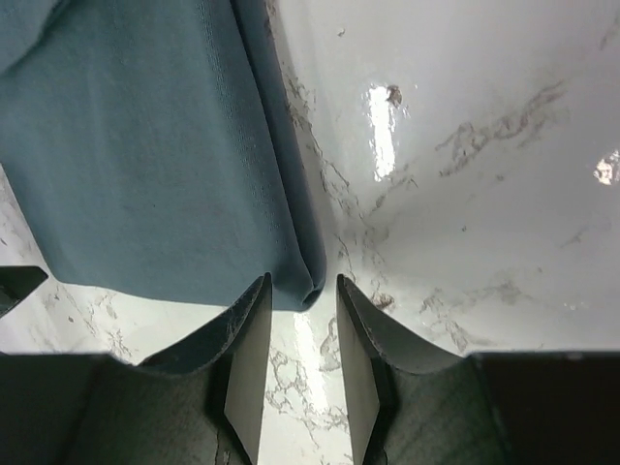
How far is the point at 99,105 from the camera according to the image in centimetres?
18.5

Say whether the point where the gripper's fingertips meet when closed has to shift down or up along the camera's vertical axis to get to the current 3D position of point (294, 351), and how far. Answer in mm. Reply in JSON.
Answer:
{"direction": "down", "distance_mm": 43}

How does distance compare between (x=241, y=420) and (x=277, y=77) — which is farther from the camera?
(x=277, y=77)

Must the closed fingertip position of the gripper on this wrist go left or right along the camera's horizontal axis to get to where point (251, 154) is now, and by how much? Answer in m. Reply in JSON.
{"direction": "left", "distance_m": 0.020}

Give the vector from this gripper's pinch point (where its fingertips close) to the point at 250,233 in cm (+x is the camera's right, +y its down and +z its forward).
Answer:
(-2.2, -2.1, 1.1)

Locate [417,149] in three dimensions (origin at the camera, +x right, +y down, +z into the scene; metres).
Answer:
(0.037, -0.028, 0.127)

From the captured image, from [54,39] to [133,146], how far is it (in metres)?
0.067

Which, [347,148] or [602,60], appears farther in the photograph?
[347,148]

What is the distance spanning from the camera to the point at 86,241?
0.237 m

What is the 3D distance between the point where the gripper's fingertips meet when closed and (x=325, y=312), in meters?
0.038

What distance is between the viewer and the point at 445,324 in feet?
0.490

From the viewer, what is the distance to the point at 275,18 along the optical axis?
133 mm

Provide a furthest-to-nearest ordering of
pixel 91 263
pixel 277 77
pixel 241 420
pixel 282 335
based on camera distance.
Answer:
pixel 91 263, pixel 282 335, pixel 277 77, pixel 241 420

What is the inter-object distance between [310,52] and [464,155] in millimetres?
63

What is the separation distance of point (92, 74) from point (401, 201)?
0.517 ft

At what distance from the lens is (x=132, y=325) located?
0.300 m

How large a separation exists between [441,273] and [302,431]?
154mm

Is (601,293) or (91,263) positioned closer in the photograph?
(601,293)

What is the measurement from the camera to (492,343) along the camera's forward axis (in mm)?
142

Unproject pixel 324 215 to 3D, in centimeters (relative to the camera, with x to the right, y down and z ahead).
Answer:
(0.7, -0.7, 15.8)

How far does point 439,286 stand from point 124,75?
0.162 m

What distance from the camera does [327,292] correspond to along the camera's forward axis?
17.5 centimetres

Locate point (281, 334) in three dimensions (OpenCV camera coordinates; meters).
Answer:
(-0.015, 0.055, 0.206)

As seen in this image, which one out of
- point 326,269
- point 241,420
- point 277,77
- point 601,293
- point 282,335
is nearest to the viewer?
point 241,420

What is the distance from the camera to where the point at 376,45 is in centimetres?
12.0

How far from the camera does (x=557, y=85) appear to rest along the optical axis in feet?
0.330

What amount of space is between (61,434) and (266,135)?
126 millimetres
